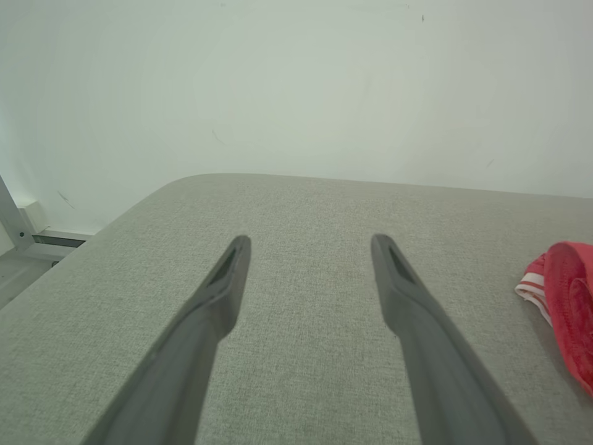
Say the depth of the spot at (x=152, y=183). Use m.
The camera is 0.786 m from the spot at (x=152, y=183).

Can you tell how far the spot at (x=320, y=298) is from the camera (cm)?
Its depth is about 25.6 cm.

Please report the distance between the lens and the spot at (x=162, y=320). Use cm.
It's 24.3 cm away.

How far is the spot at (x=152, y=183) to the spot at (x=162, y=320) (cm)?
Around 62.8 cm, point to point.

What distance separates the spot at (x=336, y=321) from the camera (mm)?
I'd say 237 mm.

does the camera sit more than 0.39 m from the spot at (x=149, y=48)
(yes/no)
Yes.

